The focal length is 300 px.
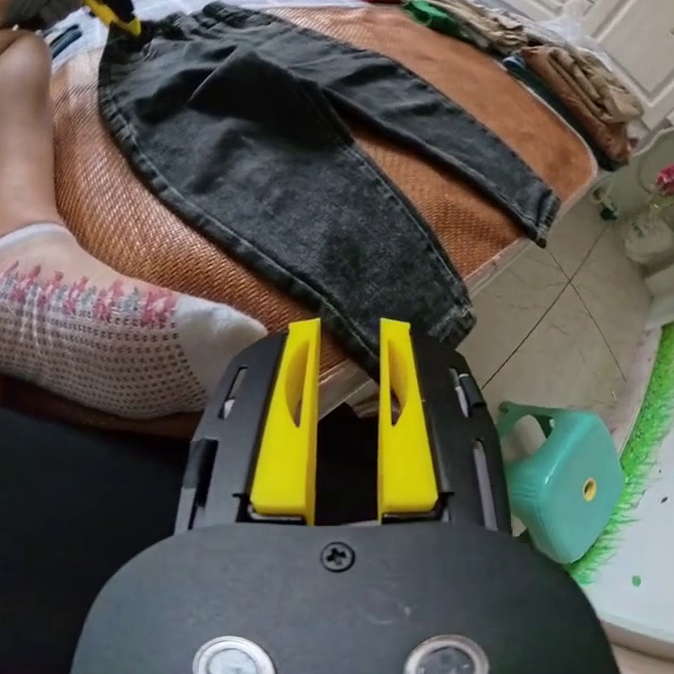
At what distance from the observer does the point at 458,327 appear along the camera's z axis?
0.27 meters

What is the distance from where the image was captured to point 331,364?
0.23 metres

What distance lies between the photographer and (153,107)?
0.807ft

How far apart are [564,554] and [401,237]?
2.552ft

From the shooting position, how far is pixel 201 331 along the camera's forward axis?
0.562 feet

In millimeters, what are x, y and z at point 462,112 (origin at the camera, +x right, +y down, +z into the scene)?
(192, -355, 366)

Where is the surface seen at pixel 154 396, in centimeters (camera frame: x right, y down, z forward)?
(-12.5, 4.1, 18.3)

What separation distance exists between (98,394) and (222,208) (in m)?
0.18

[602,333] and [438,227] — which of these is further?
[602,333]

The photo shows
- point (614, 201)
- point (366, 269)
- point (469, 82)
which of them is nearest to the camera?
point (366, 269)

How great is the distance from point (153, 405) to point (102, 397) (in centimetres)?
4.2

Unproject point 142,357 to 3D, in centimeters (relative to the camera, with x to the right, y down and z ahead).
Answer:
(-12.0, 1.3, 16.2)

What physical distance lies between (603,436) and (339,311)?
0.76m

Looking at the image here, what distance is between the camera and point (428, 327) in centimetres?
26.0

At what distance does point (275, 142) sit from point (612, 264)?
189.2cm

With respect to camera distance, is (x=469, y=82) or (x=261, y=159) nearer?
(x=261, y=159)

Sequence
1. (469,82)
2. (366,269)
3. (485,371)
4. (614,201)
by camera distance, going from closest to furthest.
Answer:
(366,269) < (469,82) < (485,371) < (614,201)

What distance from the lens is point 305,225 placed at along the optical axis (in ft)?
0.82

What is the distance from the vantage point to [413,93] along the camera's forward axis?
35.7 centimetres

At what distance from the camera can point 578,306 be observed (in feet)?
3.50

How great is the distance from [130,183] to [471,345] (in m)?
0.95

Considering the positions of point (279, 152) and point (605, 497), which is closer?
point (279, 152)

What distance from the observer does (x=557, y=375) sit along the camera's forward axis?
95.6cm
